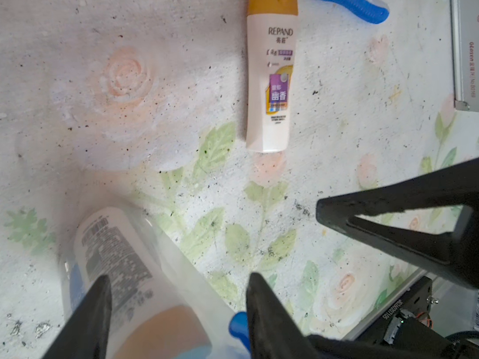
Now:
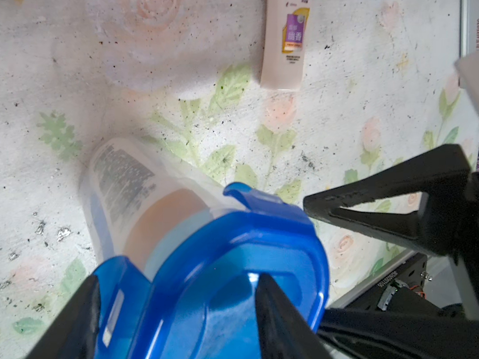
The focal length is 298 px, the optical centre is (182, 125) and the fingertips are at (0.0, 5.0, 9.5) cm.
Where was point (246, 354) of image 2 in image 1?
out of view
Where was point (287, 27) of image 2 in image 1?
[270, 88]
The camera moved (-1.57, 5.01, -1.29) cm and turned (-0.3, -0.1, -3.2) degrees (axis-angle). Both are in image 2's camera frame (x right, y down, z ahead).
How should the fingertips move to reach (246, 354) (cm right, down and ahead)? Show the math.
Match in image 1: out of view, so can't triangulate
Depth ≈ 10.8 cm
Right of the camera ≈ 2.4 cm
Down from the camera ≈ 7.8 cm
From the fingertips = (right, down, depth) - fingertips = (2.4, 7.8, 10.8) - (0.0, 5.0, 9.5) = (2.4, 2.8, 1.3) cm
Is that point where the fingertips would close? no
